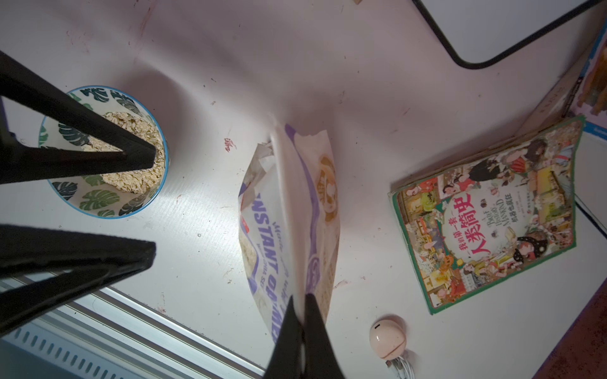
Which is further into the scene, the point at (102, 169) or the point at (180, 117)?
The point at (180, 117) is the farther one.
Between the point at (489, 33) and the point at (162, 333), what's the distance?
roughly 0.492 meters
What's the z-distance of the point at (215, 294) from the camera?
Approximately 0.290 meters.
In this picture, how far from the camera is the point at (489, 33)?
Roughly 0.191 meters.
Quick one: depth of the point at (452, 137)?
Around 0.280 meters.
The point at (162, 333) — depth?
About 0.292 meters.
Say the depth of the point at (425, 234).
The depth is 0.288 meters.
